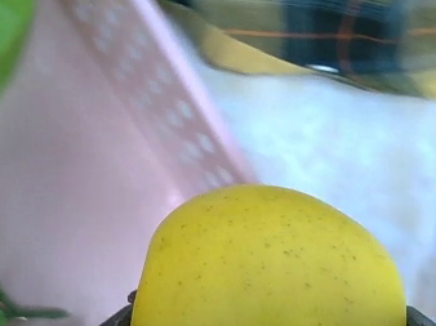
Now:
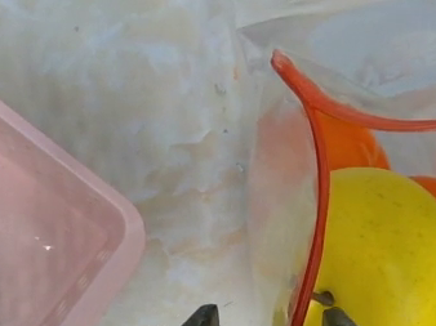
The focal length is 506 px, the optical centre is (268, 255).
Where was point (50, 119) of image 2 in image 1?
hidden
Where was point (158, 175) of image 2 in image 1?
out of view
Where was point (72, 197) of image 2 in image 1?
out of view
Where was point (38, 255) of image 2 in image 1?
out of view
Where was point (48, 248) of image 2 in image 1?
out of view
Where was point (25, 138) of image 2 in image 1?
out of view
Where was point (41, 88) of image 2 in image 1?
hidden
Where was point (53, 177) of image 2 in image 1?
out of view
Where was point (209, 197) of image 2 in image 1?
out of view
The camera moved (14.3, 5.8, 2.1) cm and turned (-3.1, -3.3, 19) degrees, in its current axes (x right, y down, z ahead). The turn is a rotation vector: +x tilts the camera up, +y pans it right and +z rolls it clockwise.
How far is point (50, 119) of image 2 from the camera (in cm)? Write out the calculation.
Match in image 1: hidden, so can't triangulate
Depth by eye: about 26.4 cm
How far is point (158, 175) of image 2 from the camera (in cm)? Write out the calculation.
Match in image 1: out of view, so can't triangulate
Depth by eye: about 28.1 cm
